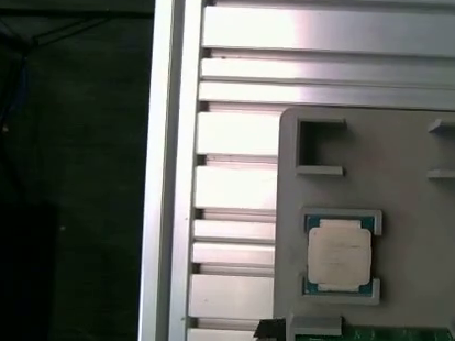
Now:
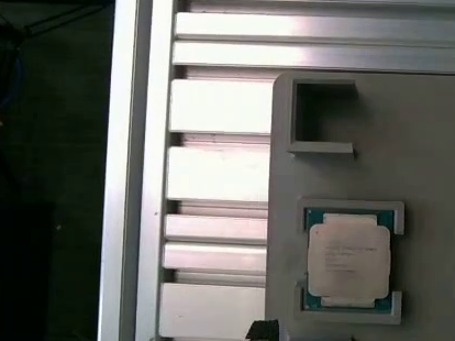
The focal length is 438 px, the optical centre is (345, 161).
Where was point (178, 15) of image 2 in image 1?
[203, 61]
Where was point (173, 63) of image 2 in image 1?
[199, 99]
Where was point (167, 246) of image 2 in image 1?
[195, 245]
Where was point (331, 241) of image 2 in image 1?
[325, 240]
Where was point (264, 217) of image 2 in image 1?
[272, 221]
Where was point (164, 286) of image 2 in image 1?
[192, 277]
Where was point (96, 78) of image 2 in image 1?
[98, 86]
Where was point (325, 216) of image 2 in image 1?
[321, 221]
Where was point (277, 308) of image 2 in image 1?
[283, 293]
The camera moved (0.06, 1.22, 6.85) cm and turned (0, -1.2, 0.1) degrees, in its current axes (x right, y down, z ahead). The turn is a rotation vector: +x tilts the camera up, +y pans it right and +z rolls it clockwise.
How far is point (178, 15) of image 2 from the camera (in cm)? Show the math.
Match in image 1: (203, 61)
Lens distortion: small
Without the rotation = (203, 61) rotated by (0, 1.2, -0.1) degrees = (213, 62)
Disparity in y = 62 - 15 = 47 px
Pixels from centre = 62 - 161 = -99 px
Depth = (focal length × move down - pixels from centre × move ahead) / disparity = (438 × 1.22 - (-99) × 6.85) / 47 = (534.36 - (-678.15)) / 47 = 1212.51 / 47 = 25.8 cm
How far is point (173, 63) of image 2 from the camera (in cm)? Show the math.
Match in image 1: (199, 99)
Lens distortion: small
Without the rotation = (199, 99) rotated by (0, 1.2, -0.1) degrees = (209, 100)
Disparity in y = 100 - 63 = 37 px
Pixels from centre = 100 - 161 = -61 px
Depth = (focal length × move down - pixels from centre × move ahead) / disparity = (438 × 1.22 - (-61) × 6.85) / 37 = (534.36 - (-417.85)) / 37 = 952.21 / 37 = 25.7 cm
